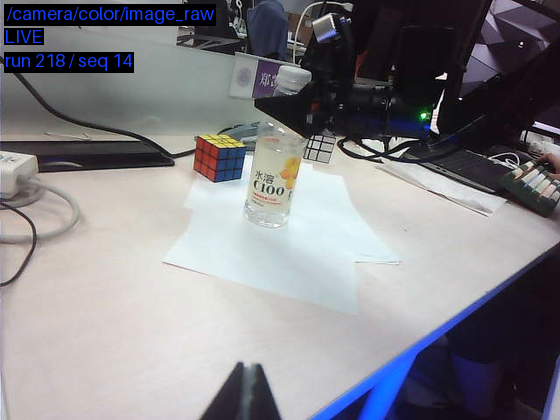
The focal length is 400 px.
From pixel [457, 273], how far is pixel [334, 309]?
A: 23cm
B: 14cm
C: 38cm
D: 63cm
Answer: A: 23cm
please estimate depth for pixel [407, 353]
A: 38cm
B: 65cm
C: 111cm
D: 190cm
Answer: A: 38cm
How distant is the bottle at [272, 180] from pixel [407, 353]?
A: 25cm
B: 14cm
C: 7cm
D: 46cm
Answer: A: 25cm
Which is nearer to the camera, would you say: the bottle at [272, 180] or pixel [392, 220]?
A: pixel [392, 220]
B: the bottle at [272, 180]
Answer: B: the bottle at [272, 180]
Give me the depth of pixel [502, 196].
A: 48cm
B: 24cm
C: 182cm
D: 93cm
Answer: D: 93cm
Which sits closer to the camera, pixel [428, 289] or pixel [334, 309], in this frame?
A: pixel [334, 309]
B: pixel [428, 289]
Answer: A: pixel [334, 309]
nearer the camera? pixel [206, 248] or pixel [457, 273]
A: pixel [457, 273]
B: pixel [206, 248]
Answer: B: pixel [206, 248]
